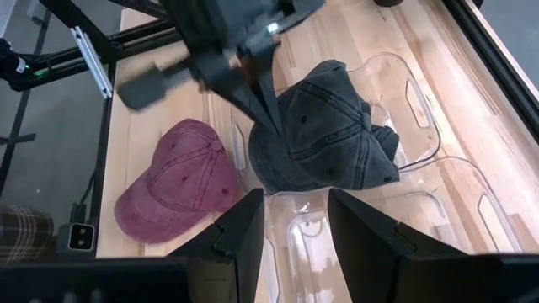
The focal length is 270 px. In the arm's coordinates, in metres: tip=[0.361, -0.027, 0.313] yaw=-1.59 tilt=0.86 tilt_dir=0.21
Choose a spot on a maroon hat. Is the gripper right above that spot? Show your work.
Maroon hat: at (184, 188)
Going straight down, the gripper lands at: (337, 265)
Offset right in the image ≈ -0.212 m
Offset up in the image ≈ 0.103 m
Image right, in the arm's axes = (cos(yaw), sin(yaw)) = (cos(-1.59), sin(-1.59)) = (-0.019, -1.000)
Image up, in the arm's axes = (-sin(yaw), cos(yaw)) = (1.000, -0.019)
Move = offset right × image right + offset up × image up = -0.212 × (-0.019, -1.000) + 0.103 × (1.000, -0.019) = (0.107, 0.210) m
Goal = tip + move = (0.361, -0.027) + (0.107, 0.210) = (0.468, 0.183) m
Distance to move = √(0.107² + 0.210²) = 0.236 m
Lined up (within 0.02 m)? 0.236 ≥ 0.02, so no
